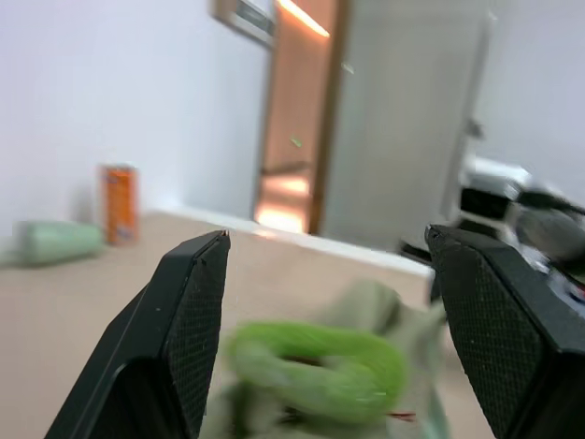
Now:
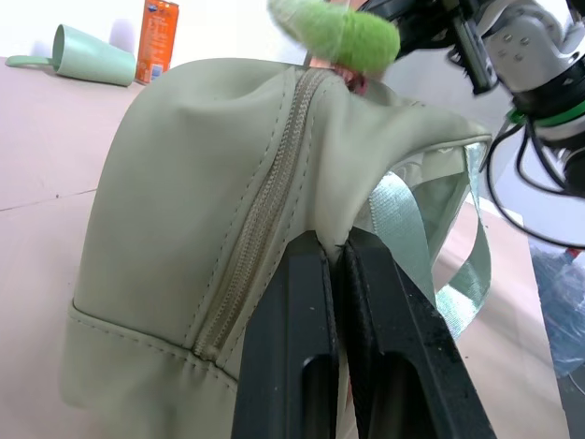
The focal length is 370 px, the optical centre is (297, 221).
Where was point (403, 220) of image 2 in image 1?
out of view
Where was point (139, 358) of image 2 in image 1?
out of view
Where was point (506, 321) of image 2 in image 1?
hidden
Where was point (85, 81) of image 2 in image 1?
[58, 263]
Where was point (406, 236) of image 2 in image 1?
out of view
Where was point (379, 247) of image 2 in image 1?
on the gripper
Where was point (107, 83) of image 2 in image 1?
[79, 258]
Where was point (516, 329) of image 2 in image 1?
hidden
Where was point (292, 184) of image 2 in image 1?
out of view
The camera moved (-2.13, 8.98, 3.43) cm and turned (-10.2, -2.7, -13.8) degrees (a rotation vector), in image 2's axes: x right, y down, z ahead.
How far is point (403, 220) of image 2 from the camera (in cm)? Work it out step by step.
Same point in image 1: out of view, so can't triangulate
Estimated depth ≈ 10.8 cm
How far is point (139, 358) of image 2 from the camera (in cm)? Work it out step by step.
Same point in image 1: out of view, so can't triangulate
Estimated depth ≈ 10.8 cm
